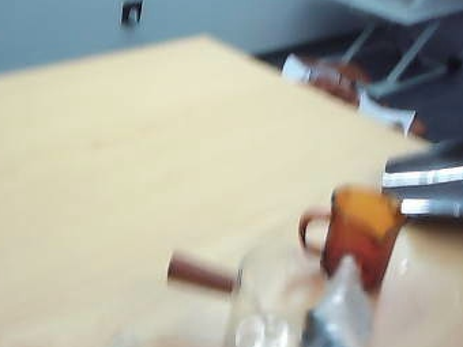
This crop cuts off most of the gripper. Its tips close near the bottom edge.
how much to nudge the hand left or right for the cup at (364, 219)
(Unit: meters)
0.138 m to the right
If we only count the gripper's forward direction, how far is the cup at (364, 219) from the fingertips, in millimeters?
Approx. 298 mm
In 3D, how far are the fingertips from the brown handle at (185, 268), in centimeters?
Approx. 33.0 cm
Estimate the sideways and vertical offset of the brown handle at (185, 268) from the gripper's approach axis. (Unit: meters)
0.004 m to the right; 0.228 m down
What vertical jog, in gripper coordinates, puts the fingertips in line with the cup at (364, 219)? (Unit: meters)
0.237 m down
